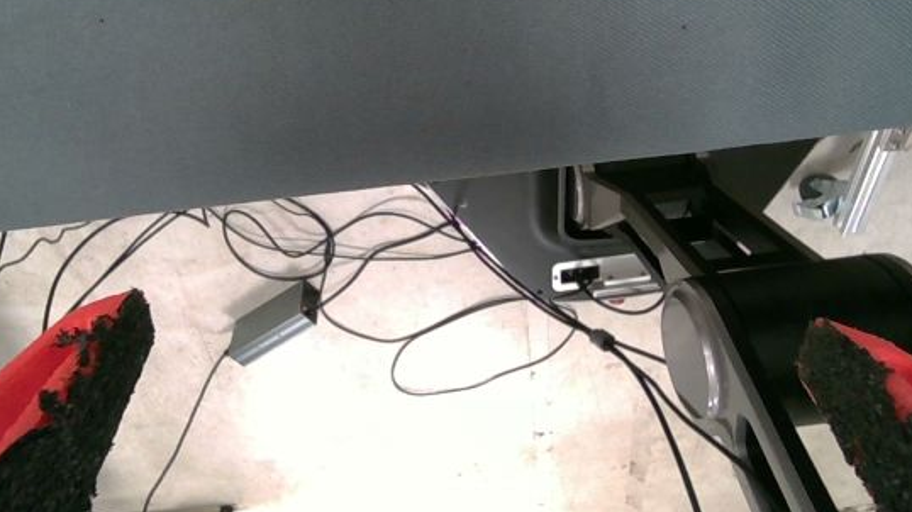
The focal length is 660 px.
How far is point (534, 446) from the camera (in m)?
1.769
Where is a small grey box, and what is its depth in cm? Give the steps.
Location: (289, 312)
Endpoints: (229, 347), (317, 296)
Span in pixels = √((317 − 229)² + (347 − 296)²) = 102 px
Actual span ≈ 21.9 cm
Depth = focal length × actual span / span in pixels = 660 × 21.9 / 102 = 141.7 cm
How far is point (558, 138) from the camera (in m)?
0.202
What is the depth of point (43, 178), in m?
0.198
